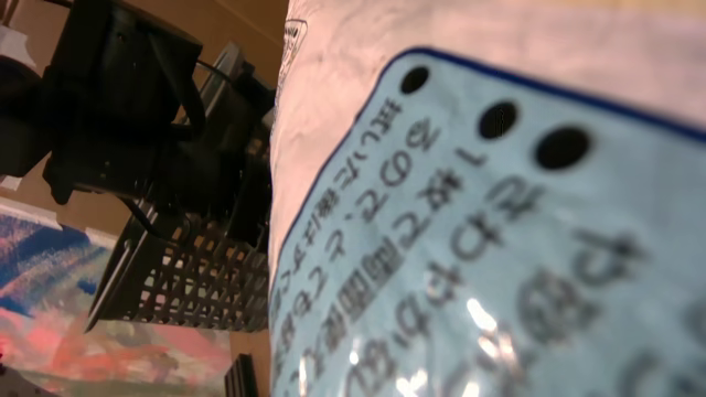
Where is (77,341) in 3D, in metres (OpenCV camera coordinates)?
(-0.735, 0.391, 0.957)

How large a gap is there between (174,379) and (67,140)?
1.120 m

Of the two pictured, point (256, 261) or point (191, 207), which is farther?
point (256, 261)

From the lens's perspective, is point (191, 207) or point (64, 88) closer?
point (64, 88)

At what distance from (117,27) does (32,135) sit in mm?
82

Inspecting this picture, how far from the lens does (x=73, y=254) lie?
87.3 centimetres

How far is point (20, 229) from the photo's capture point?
81.5 cm

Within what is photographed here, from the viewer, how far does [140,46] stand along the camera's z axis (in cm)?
21.7

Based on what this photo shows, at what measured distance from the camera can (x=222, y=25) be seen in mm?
792

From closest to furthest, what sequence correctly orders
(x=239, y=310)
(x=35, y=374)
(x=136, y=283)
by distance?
(x=136, y=283), (x=239, y=310), (x=35, y=374)

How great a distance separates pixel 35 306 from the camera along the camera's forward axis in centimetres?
88.5

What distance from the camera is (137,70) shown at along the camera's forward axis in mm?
222

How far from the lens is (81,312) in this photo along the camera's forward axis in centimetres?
93.3

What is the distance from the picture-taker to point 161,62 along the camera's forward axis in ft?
0.732

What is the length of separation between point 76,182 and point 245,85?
0.143 metres

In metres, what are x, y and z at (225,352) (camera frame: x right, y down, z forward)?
(-0.390, 0.489, 1.119)

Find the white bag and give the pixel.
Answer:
(474, 254)

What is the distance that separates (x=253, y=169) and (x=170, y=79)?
79mm
